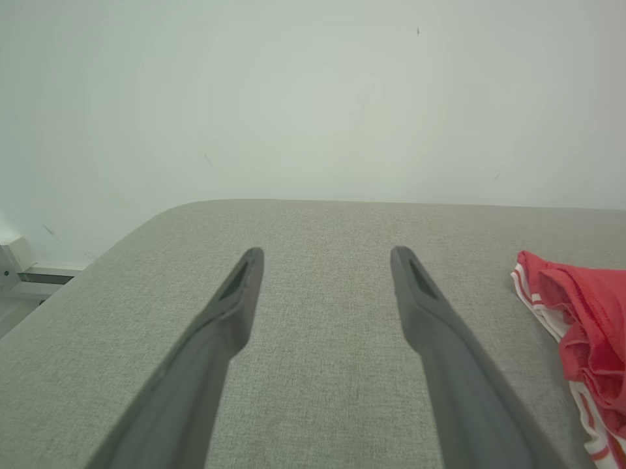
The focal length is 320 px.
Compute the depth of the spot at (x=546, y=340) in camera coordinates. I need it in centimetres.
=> 23.1 centimetres
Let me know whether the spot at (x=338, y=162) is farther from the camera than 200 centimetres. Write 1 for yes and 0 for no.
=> 0
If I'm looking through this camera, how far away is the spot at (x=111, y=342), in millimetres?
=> 263 millimetres
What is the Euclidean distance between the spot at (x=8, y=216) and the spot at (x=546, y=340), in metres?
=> 1.136 metres
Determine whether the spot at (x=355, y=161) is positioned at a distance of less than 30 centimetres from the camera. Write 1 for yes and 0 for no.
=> 0
